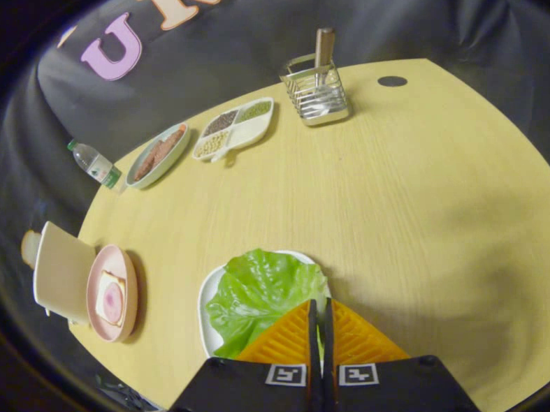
Camera distance of the spot at (216, 213), in m? Number only. 0.31
Find the depth of the white tray at (205, 295). In m, please. Number only. Don't guess: give 'n/a' if it isn't shown. 0.23
Work out how far the spot at (467, 195) is from the camera's viewpoint. In m, please. Number only. 0.17
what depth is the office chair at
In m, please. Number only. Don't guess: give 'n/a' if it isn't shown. n/a
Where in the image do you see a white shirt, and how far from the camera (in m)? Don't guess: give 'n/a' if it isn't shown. n/a
What's the depth of the green lettuce leaf in this frame, in m? Number only. Don't guess: give 'n/a' if it isn't shown. 0.18
